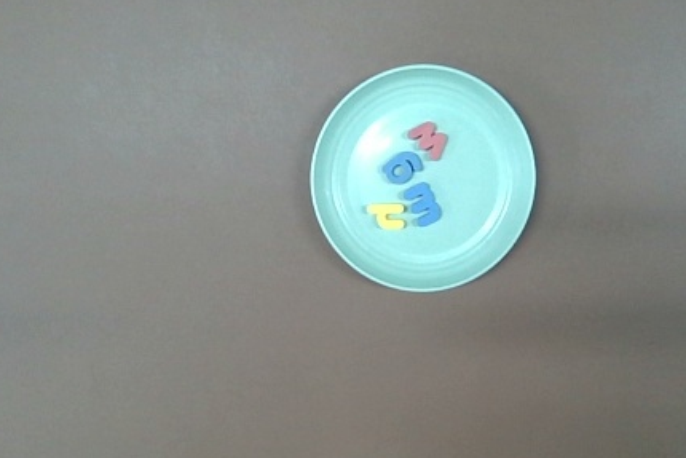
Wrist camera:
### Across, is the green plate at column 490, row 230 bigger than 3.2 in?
yes

